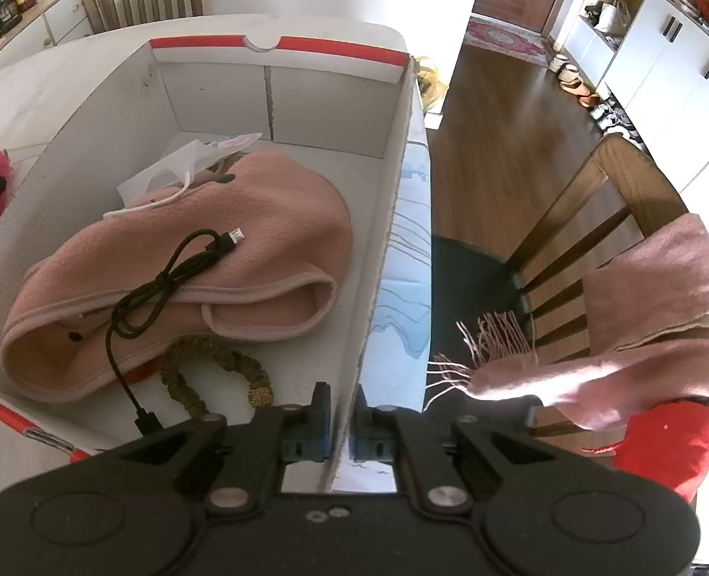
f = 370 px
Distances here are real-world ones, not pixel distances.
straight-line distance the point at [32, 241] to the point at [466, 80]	1.996 metres
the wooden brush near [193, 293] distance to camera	not visible
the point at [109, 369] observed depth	0.169 metres
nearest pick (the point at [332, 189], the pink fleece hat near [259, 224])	the pink fleece hat near [259, 224]
